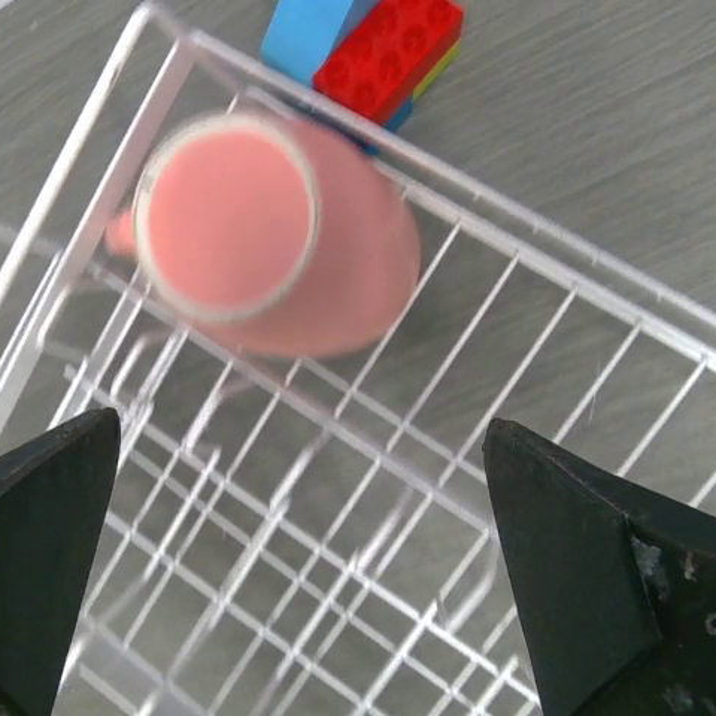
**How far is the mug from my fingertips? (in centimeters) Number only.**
5.7

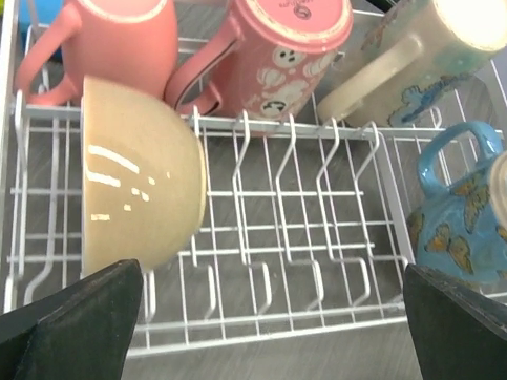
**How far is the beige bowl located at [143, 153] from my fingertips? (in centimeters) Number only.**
10.5

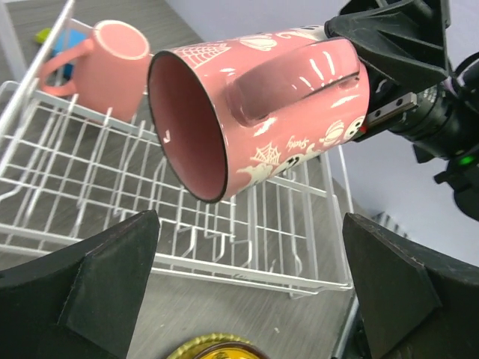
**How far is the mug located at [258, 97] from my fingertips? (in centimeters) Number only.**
5.5

